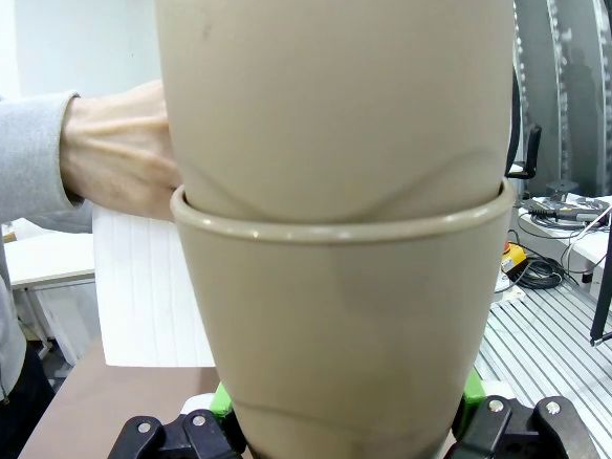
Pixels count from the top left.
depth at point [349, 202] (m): 0.058
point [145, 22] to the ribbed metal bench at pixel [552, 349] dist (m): 3.768
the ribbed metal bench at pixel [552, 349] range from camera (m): 0.621
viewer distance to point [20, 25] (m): 1.376
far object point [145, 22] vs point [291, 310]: point [145, 22]
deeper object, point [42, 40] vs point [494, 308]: point [42, 40]
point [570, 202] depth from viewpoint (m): 1.054
